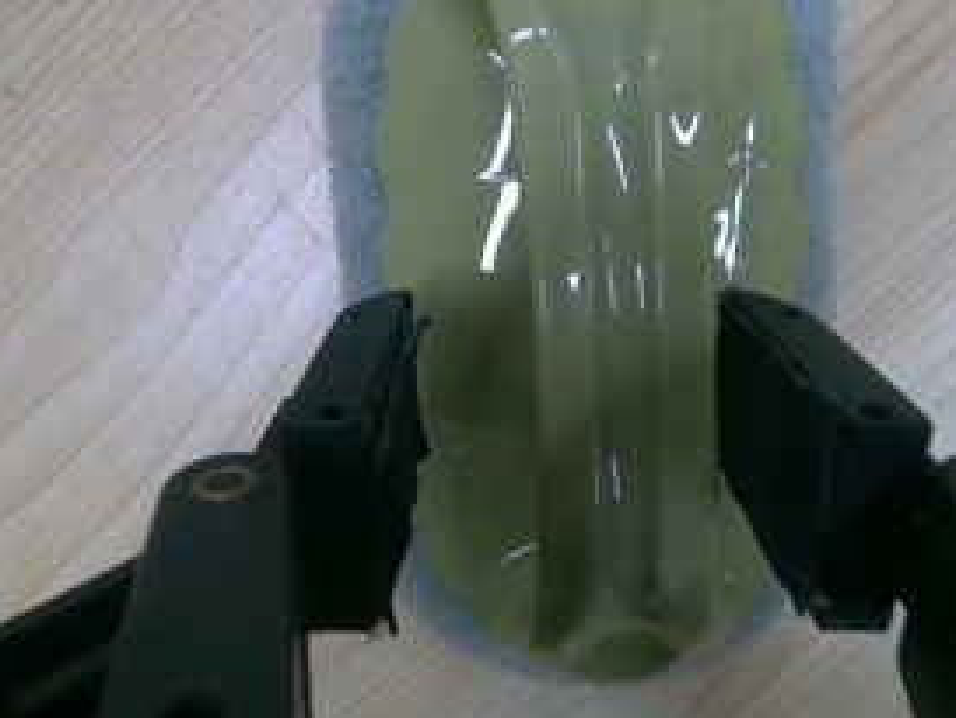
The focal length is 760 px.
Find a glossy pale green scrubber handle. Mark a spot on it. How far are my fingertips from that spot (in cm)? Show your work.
Where the fingertips would meet: at (552, 359), depth ≈ 11.4 cm
Glossy pale green scrubber handle: at (632, 36), depth ≈ 9.0 cm
Ahead = object depth - fingertip depth = 9.0 - 11.4 = -2.4 cm
Right of the fingertips ≈ 0.8 cm
Down from the fingertips ≈ -4.0 cm
Distance = √(ahead² + right² + down²) = √((-2.4)² + 0.8² + (-4.0)²) = 4.7 cm
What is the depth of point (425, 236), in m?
0.100
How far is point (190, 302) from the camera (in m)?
0.141
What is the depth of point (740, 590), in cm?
10.2
